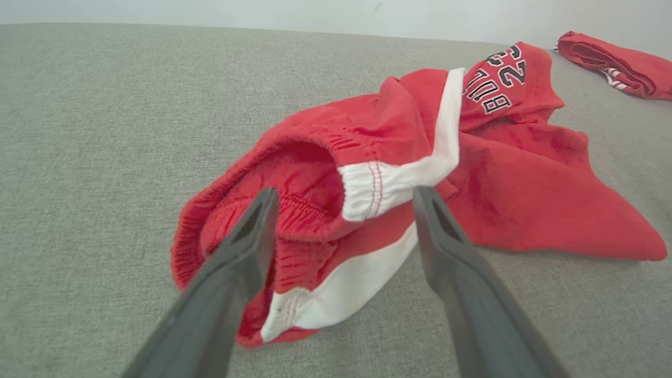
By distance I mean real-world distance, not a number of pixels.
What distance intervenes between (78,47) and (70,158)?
6.94 inches

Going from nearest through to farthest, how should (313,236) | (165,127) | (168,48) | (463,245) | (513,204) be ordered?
(463,245)
(313,236)
(513,204)
(165,127)
(168,48)

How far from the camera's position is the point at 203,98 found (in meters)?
0.268

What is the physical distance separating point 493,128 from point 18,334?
29.6 centimetres

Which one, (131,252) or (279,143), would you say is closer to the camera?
(279,143)

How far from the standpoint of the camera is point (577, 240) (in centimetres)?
20.7

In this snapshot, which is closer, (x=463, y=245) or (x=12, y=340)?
(x=463, y=245)

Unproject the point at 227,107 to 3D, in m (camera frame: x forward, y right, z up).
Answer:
(0.262, -0.084, 0.063)

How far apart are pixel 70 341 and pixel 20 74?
255 millimetres

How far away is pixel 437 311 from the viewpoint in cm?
17.9

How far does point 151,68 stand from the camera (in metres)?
0.294

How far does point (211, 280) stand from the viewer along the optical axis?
0.077 metres

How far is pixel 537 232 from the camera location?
20.6cm

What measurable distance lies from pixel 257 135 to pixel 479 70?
170 millimetres

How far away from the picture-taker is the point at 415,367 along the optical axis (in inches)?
6.35

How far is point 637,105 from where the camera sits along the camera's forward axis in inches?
15.21

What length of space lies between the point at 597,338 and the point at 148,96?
0.344 metres

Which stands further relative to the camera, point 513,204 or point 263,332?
point 513,204

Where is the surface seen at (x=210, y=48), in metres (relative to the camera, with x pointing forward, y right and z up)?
(0.337, -0.126, 0.141)

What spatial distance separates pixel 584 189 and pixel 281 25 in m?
0.529

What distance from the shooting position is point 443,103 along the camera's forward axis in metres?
0.196

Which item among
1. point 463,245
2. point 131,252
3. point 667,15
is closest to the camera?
point 463,245

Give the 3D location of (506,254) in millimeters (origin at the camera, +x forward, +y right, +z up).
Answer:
(208, 107, -41)
